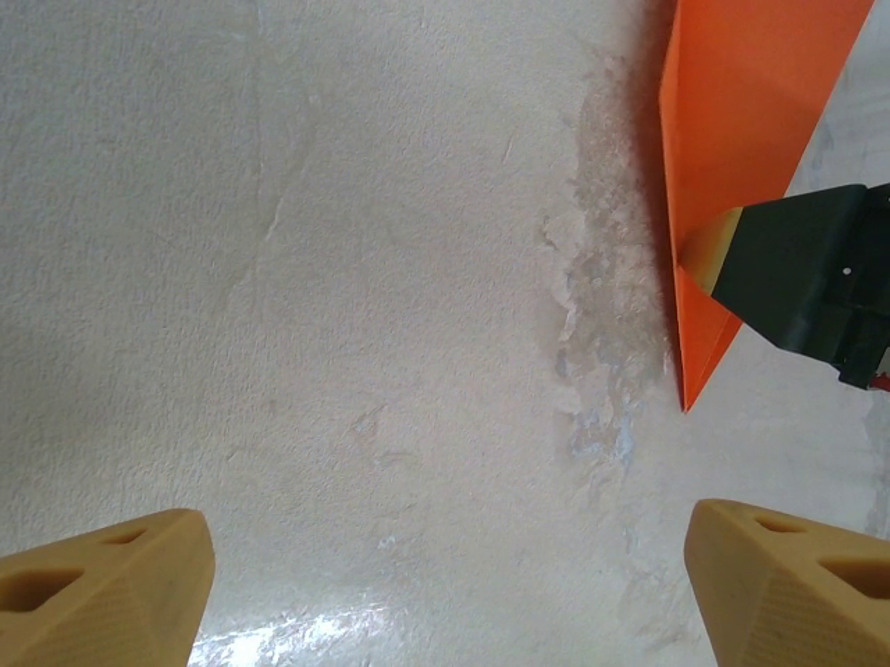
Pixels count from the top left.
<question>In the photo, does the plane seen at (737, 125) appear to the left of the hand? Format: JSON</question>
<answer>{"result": false}</answer>
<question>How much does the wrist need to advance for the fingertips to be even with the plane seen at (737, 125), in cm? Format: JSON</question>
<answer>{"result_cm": 18.7}</answer>
